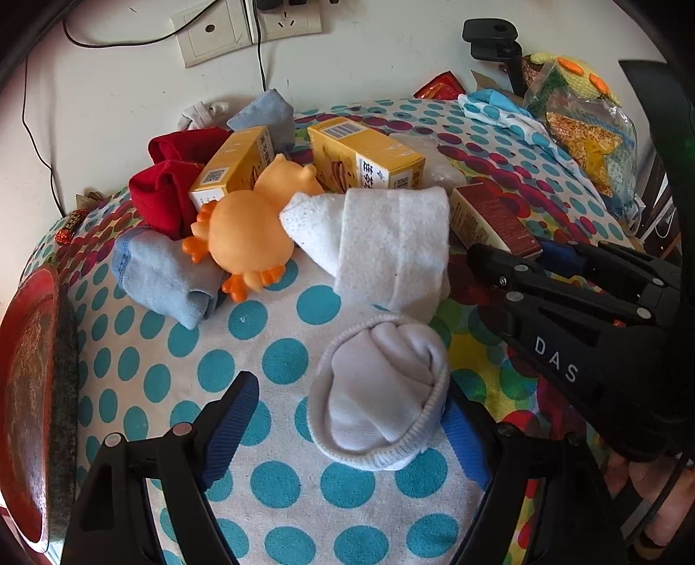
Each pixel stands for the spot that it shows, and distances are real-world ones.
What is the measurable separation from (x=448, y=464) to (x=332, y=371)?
0.237ft

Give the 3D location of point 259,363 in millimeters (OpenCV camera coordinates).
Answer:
(-44, 33, 132)

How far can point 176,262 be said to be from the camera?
12.2 centimetres

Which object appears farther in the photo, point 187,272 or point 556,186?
point 556,186

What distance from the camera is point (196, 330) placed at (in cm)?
14.4

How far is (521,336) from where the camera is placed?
7.4cm

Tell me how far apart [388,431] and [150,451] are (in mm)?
80

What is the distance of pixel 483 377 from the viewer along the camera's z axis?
118 mm

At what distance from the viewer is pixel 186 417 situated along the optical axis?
0.117 meters

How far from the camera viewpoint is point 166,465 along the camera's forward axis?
52 mm

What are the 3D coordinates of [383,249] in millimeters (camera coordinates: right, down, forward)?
(16, -21, 106)

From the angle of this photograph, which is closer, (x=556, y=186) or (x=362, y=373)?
(x=362, y=373)

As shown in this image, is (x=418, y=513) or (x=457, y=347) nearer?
(x=418, y=513)

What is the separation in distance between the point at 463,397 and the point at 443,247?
63mm

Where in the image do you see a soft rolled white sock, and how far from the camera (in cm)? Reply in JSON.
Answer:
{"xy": [382, 391], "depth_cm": 8.6}

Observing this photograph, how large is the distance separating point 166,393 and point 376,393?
0.123 m

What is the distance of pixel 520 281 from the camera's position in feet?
0.308

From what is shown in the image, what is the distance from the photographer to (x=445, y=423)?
94 millimetres
